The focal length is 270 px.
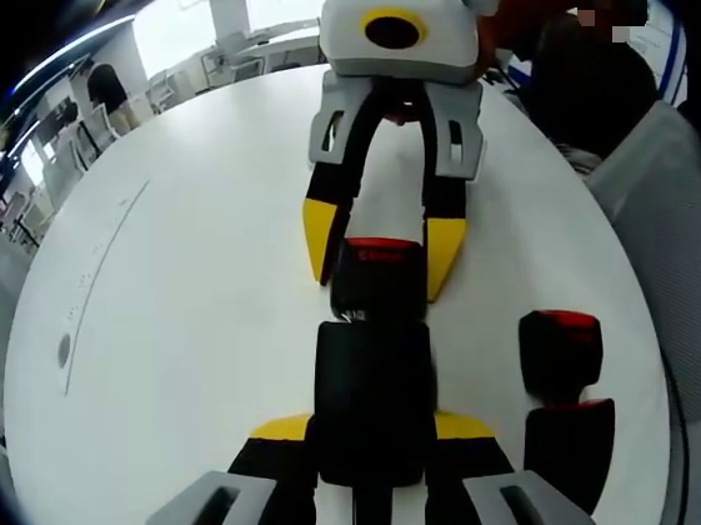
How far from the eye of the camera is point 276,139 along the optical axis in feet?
0.905

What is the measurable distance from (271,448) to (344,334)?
0.178ft

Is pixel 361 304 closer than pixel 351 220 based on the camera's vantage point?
Yes

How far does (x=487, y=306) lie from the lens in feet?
0.467

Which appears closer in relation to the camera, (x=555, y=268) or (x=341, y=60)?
(x=341, y=60)

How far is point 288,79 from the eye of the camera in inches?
17.87

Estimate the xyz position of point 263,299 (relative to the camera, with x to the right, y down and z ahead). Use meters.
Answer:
(-0.055, 0.022, 0.159)

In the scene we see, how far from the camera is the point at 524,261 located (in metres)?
0.158

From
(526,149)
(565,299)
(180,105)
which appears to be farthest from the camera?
(180,105)

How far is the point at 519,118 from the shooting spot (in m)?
0.302

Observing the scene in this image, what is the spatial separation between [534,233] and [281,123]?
312 mm

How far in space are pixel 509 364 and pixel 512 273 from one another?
2.50 inches

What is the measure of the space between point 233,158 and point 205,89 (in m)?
4.741

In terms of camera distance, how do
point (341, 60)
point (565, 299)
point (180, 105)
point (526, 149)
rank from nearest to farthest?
point (341, 60) → point (565, 299) → point (526, 149) → point (180, 105)

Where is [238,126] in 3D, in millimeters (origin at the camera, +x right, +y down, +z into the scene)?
(-163, -198, 322)

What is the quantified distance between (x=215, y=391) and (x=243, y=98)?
510mm

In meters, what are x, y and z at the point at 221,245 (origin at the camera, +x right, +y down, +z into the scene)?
(-0.100, -0.015, 0.189)

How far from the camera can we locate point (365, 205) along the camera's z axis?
197 millimetres

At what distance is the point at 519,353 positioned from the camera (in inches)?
4.87

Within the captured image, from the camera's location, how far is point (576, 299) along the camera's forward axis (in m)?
0.137

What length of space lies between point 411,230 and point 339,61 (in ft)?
0.395

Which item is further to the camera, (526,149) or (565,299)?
(526,149)

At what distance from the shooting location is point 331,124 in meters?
0.142
